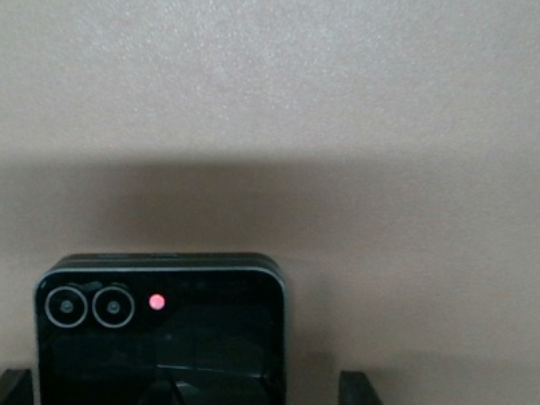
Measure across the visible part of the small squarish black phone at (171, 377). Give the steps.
Physical size ~ 6.6 cm
Edges: (39, 377), (286, 377)
Size in the image = 286 - 39 = 247 px
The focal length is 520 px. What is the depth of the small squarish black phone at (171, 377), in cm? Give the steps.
Distance from the camera = focal length * physical size / size in the image = 520 * 6.6 / 247 = 13.9 cm
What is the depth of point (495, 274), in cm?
15.3
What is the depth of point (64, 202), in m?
0.15
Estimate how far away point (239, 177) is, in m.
0.15
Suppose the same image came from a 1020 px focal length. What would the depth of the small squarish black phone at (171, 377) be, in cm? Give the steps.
Distance from the camera = focal length * physical size / size in the image = 1020 * 6.6 / 247 = 27.3 cm
